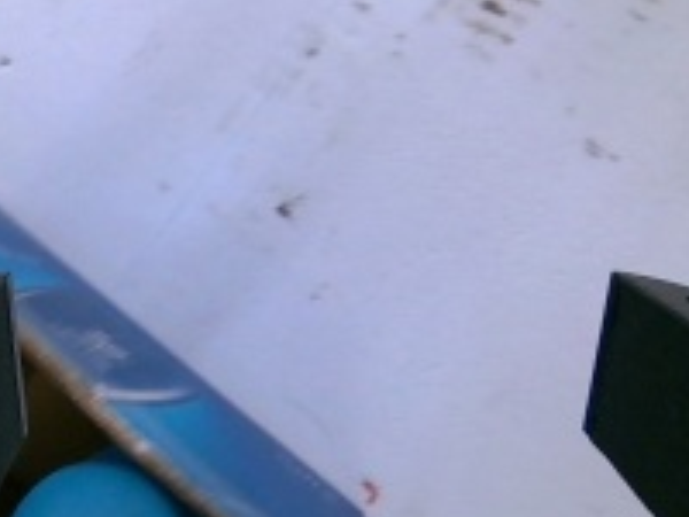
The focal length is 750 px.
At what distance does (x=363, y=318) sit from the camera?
1.151ft

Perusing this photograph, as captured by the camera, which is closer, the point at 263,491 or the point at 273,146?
the point at 263,491

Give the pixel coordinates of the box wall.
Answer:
[201,439]

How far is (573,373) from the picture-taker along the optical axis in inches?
13.99

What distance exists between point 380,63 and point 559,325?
14.7 centimetres

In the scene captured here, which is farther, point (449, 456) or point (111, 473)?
point (449, 456)

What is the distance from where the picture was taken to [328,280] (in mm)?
351

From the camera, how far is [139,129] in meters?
0.352

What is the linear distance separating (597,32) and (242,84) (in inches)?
6.51

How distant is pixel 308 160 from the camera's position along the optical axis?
35.6 cm

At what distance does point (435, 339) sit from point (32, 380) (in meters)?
0.191

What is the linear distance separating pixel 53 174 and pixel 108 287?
0.061 m

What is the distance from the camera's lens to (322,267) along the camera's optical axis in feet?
1.154

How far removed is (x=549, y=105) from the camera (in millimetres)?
365

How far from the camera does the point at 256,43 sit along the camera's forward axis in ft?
1.177

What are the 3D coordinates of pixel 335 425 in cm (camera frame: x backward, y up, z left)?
(-34.6, -7.8, 0.5)

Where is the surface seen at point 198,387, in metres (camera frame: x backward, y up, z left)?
(-0.310, -0.055, 0.062)
